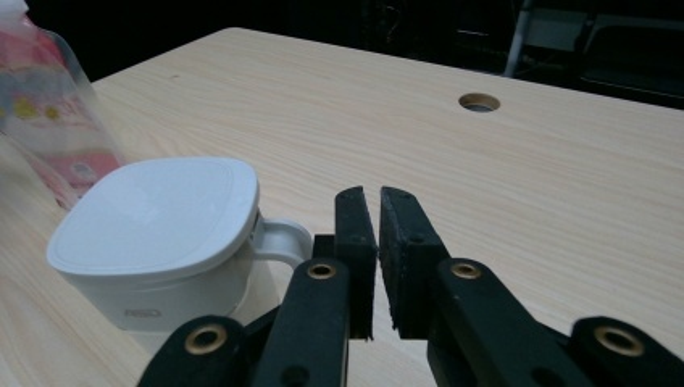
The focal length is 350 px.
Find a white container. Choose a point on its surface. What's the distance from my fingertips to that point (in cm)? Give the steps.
Where the fingertips would meet: pixel (369, 213), depth ≈ 11.2 cm
White container: pixel (160, 242), depth ≈ 14.4 cm
Ahead = object depth - fingertip depth = 14.4 - 11.2 = 3.2 cm
Right of the fingertips ≈ -8.4 cm
Down from the fingertips ≈ 1.4 cm
Straight-line distance = sqrt(ahead^2 + right^2 + down^2) = sqrt(3.2^2 + (-8.4)^2 + 1.4^2) = 9.1 cm
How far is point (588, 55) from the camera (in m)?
0.969
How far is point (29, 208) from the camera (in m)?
0.342
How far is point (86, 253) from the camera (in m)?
0.142
